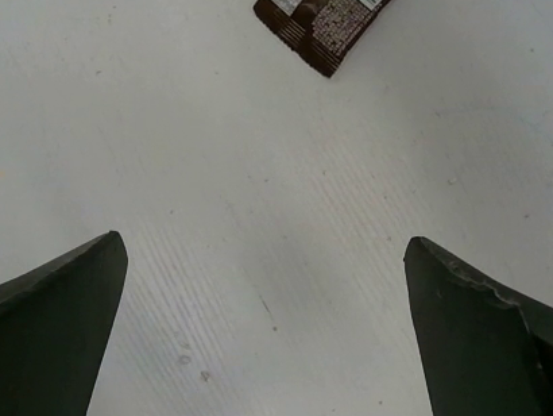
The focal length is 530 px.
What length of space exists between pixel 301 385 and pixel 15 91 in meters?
0.24

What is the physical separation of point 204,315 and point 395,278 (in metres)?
0.11

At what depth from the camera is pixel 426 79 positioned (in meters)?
0.31

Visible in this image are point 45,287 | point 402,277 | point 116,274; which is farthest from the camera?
point 402,277

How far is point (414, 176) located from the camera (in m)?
0.30

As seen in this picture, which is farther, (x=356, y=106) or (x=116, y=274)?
(x=356, y=106)

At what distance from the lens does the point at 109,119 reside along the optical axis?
1.036 feet

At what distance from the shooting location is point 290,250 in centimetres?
30.7

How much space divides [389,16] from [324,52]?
46 mm

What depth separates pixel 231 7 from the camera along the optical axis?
1.031 feet

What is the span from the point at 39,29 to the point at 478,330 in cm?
31.7

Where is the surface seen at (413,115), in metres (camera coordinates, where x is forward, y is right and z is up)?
(0.306, 0.080, 0.054)

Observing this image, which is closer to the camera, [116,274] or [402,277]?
[116,274]

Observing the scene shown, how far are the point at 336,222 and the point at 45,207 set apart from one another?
0.17m

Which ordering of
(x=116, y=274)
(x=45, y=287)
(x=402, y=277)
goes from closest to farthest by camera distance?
(x=45, y=287), (x=116, y=274), (x=402, y=277)

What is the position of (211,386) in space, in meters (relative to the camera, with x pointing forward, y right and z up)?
(0.306, -0.037, -0.102)

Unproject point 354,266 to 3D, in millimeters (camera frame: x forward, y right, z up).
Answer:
(304, 45, -34)

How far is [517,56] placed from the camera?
11.95 inches

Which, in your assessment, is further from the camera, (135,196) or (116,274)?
(135,196)

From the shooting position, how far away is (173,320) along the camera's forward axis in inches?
12.16

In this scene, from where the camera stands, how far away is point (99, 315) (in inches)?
5.17

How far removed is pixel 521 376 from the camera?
0.08 meters

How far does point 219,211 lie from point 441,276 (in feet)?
0.67
